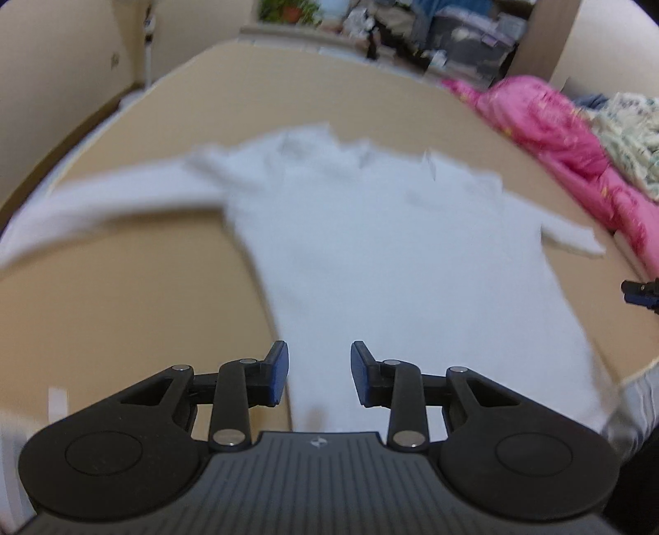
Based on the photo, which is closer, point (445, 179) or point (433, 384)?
point (433, 384)

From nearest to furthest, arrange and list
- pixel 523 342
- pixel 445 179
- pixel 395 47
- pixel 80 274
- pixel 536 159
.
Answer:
1. pixel 80 274
2. pixel 523 342
3. pixel 445 179
4. pixel 536 159
5. pixel 395 47

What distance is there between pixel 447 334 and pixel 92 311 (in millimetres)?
311

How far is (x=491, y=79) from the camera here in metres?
1.767

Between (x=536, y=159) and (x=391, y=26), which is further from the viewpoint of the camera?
(x=391, y=26)

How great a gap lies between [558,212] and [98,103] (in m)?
2.269

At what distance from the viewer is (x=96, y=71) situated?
112.5cm

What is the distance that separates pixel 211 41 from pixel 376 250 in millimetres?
2070

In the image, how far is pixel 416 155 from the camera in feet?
1.749

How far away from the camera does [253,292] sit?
0.254m

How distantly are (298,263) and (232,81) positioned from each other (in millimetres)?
612

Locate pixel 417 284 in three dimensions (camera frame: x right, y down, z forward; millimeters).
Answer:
(92, 8, 291)

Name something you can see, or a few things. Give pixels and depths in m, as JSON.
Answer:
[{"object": "tan bed", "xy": [123, 288], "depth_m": 0.225}, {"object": "pink blanket", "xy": [547, 124], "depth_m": 0.887}, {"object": "shirt", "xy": [371, 256], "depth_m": 0.301}]

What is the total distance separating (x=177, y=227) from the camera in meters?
0.280

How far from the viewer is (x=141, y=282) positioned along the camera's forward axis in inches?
9.18

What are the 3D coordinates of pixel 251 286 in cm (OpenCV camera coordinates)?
(-6.1, 0.9, 25.7)

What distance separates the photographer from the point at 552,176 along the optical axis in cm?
82.2

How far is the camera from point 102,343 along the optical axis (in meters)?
0.188
